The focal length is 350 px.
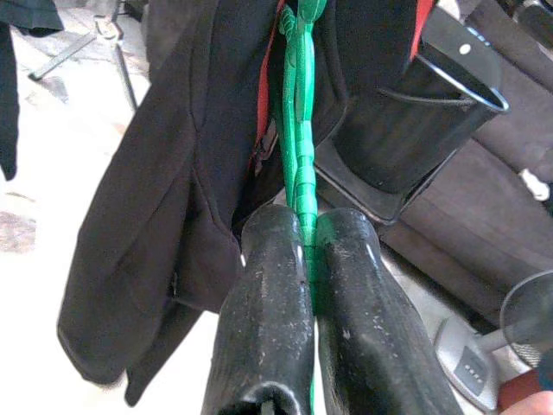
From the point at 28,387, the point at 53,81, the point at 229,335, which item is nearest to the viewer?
the point at 229,335

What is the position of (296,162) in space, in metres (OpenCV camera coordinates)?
(0.005, -0.014, 0.107)

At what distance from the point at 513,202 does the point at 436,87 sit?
0.58 meters

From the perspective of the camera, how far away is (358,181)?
2.696 ft

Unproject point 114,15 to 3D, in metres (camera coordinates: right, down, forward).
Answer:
(-0.399, -0.469, 0.840)

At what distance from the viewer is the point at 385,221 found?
77.4 centimetres

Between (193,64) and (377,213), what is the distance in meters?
0.70

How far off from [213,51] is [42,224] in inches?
32.85

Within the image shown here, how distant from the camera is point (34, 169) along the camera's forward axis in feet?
2.77

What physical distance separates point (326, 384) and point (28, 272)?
836 mm

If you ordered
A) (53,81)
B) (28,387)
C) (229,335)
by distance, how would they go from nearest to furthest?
(229,335) → (28,387) → (53,81)

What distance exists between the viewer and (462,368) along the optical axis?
1.10 m

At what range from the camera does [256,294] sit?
0.199ft

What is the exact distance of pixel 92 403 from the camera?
626 mm

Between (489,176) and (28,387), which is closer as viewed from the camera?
(28,387)

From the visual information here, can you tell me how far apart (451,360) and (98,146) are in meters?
1.25

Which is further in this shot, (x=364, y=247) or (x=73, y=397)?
(x=73, y=397)

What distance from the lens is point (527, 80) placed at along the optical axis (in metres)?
1.06

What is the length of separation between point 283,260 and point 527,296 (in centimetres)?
103.7

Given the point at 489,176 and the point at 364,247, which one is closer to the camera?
the point at 364,247

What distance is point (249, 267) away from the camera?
67 millimetres

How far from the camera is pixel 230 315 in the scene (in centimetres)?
6.1

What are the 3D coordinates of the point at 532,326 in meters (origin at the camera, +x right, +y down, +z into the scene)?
(0.635, 0.295, 0.868)
